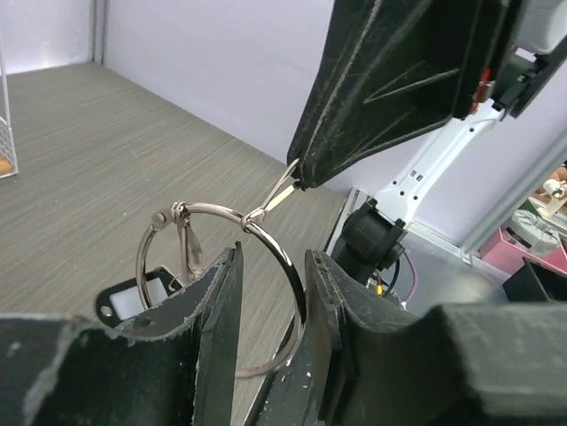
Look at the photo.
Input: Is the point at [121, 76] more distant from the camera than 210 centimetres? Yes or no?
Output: no
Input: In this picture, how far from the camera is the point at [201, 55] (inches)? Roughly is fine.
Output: ~30 inches
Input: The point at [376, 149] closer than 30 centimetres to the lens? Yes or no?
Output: yes
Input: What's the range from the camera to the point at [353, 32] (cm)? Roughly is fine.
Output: ~12 centimetres
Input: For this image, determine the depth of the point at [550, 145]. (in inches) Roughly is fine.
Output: ~25 inches
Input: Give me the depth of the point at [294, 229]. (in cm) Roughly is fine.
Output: ~63 centimetres
